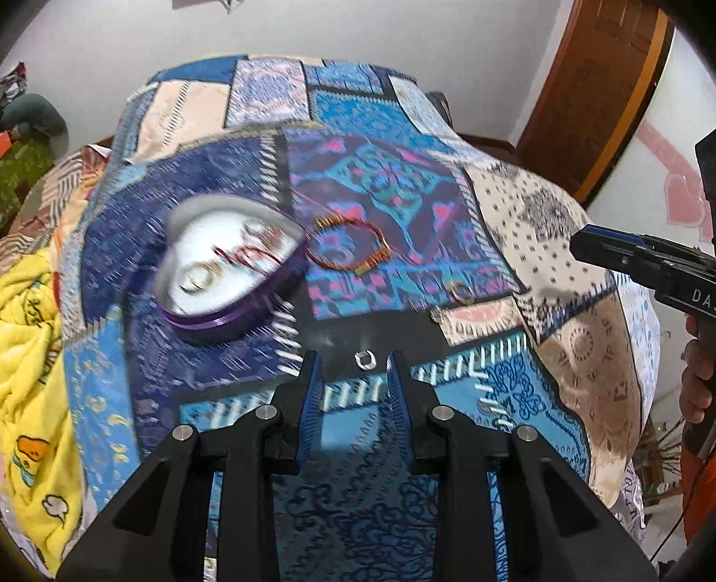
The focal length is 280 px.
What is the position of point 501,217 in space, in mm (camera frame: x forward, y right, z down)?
(280, 161, -82)

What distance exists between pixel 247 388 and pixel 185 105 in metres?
0.56

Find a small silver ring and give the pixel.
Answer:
(365,359)

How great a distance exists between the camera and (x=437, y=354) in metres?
0.17

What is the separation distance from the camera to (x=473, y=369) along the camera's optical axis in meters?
0.17

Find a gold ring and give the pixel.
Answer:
(461, 293)

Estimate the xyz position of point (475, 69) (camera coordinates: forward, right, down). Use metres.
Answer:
(1.221, 0.726, -1.359)

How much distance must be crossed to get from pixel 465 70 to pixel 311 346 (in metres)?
1.85

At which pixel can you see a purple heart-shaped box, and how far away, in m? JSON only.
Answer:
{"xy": [232, 273], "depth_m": 0.153}

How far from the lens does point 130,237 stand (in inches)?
6.53

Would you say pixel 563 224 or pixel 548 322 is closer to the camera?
pixel 548 322

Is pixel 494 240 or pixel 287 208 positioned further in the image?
pixel 494 240

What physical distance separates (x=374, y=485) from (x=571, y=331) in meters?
0.20

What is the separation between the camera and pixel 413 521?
105 mm

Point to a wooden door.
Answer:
[598,85]

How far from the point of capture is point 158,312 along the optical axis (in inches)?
6.00

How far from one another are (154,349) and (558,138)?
219.8cm

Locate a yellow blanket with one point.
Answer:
[25,360]

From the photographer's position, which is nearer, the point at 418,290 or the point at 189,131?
the point at 418,290

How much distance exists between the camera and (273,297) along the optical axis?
6.37 inches

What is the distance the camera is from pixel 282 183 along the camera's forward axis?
0.23 metres

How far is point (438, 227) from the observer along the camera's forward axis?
0.815 feet
